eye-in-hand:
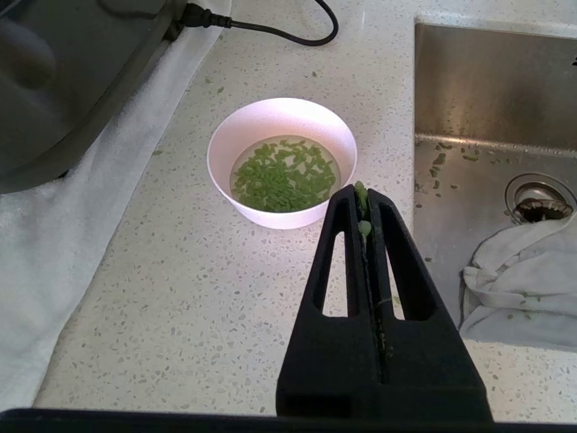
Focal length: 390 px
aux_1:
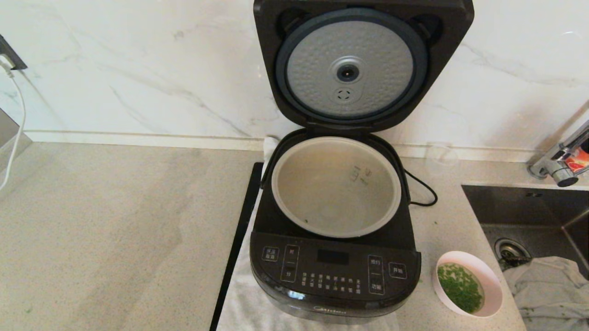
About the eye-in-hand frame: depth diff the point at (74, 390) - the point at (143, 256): -1.9 inches
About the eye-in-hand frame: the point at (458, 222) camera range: 18.1 inches
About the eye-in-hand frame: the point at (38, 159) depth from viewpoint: 10.0 inches
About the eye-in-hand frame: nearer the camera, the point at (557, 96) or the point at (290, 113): the point at (290, 113)
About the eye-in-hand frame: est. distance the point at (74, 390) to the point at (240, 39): 15.0 inches
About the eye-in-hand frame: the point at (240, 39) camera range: 17.9 inches
